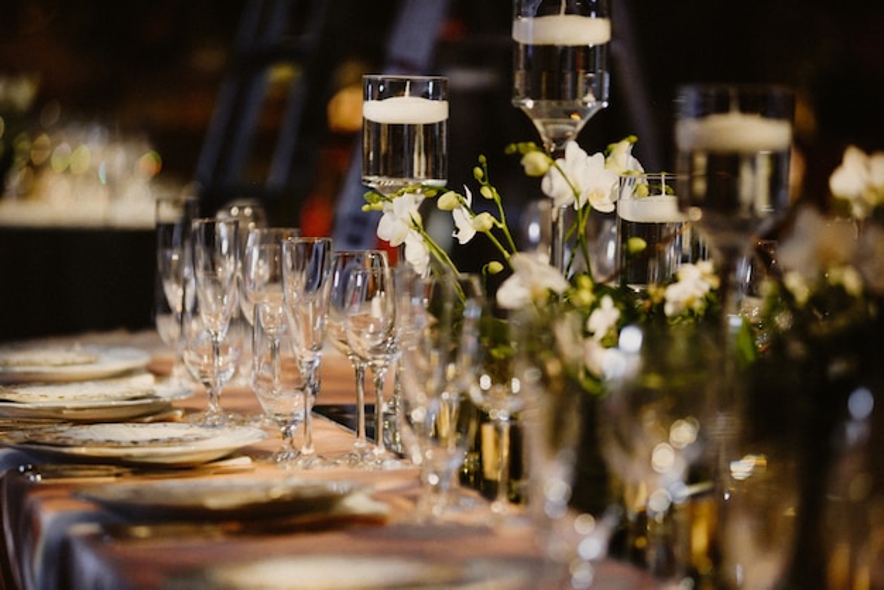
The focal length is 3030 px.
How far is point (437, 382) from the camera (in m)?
2.50
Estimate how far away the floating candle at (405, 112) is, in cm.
297.1
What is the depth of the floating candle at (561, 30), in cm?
288.8
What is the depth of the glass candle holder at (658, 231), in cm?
280.5
